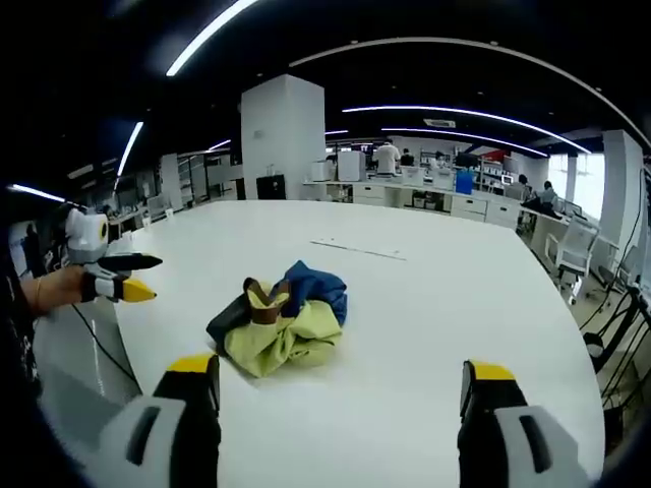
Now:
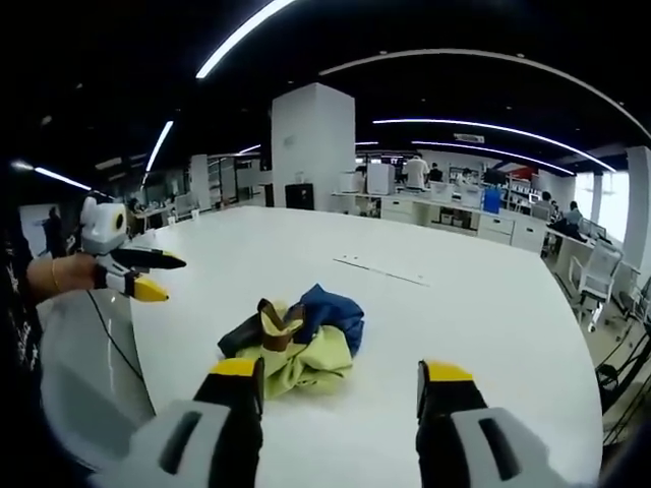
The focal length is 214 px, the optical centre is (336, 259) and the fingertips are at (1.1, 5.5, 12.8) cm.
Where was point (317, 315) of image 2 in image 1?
[302, 288]
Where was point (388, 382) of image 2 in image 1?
[378, 349]
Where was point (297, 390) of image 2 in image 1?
[289, 363]
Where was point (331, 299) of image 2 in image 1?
[315, 274]
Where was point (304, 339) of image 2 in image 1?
[291, 312]
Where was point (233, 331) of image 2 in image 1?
[220, 314]
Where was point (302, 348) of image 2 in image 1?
[291, 320]
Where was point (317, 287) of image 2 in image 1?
[300, 263]
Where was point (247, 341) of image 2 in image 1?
[236, 320]
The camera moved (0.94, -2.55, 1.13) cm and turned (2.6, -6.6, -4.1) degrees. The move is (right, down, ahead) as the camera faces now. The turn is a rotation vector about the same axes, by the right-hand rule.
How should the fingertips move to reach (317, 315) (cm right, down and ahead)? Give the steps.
In image 1: (302, 288)
Lens distortion: too large to triangulate
Estimated depth ≈ 30.2 cm
Right of the camera ≈ -2.7 cm
Down from the camera ≈ 8.1 cm
From the fingertips = (right, down, depth) - fingertips = (-2.7, 8.1, 30.2) - (1.1, 5.5, 12.8) = (-3.8, 2.6, 17.4) cm
If I closed now, would that point be between the fingertips? no
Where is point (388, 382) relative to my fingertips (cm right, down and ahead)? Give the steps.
In image 1: (378, 349)
Lens distortion: too large to triangulate
Estimated depth ≈ 24.6 cm
Right of the camera ≈ 6.9 cm
Down from the camera ≈ 16.4 cm
From the fingertips = (right, down, depth) - fingertips = (6.9, 16.4, 24.6) - (1.1, 5.5, 12.8) = (5.8, 10.9, 11.8) cm
If I closed now, would that point be between the fingertips? no
